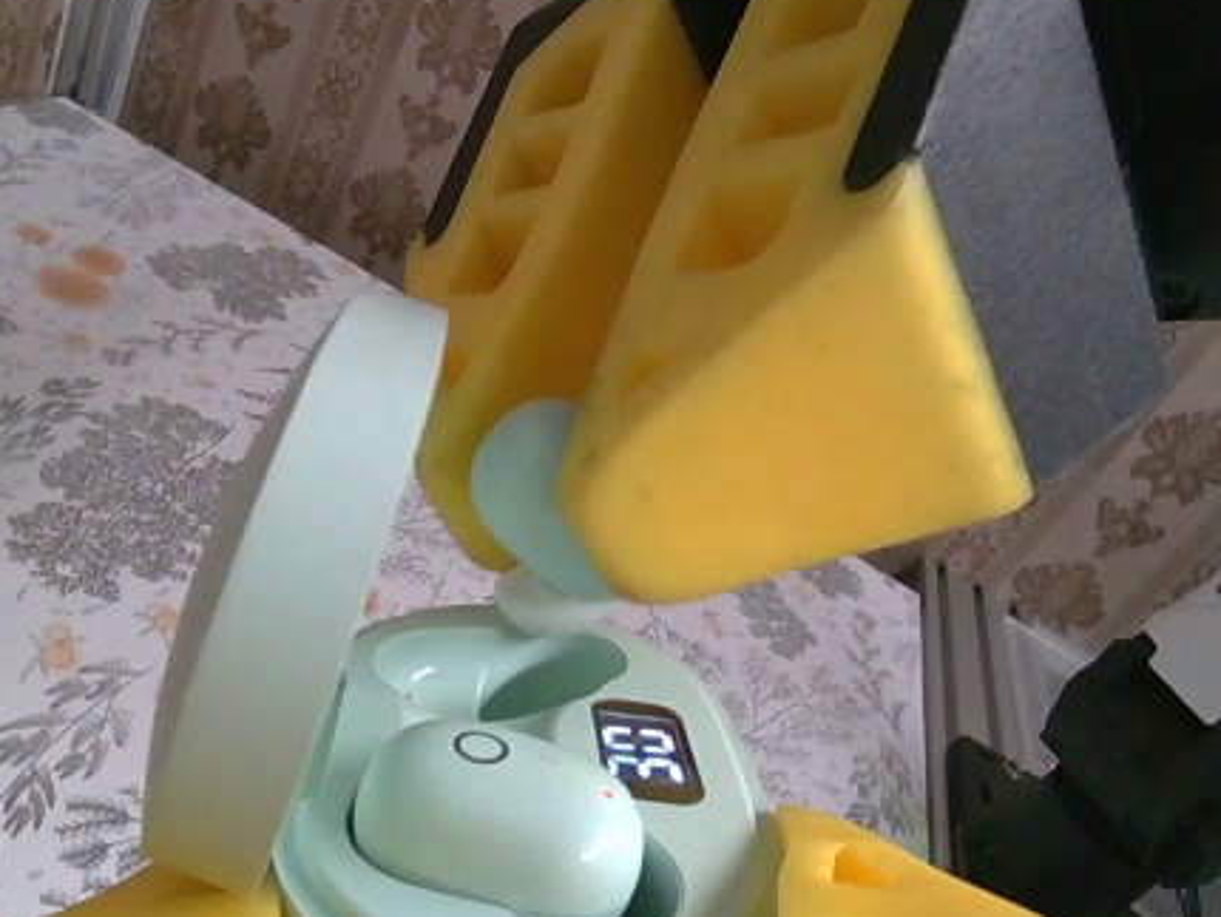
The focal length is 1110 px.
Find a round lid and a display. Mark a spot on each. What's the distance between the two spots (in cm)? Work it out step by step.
Round lid: pixel (288, 563), depth: about 6.4 cm
Display: pixel (643, 736), depth: about 9.7 cm
Difference across the image: about 3.0 cm
Depth difference = 9.7 - 6.4 = 3.3 cm
Total distance = sqrt(difference across the image^2 + depth difference^2) = sqrt(3.0^2 + 3.3^2) = 4.5 cm
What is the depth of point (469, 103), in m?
0.778
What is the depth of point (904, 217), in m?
0.081
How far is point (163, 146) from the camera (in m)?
0.870
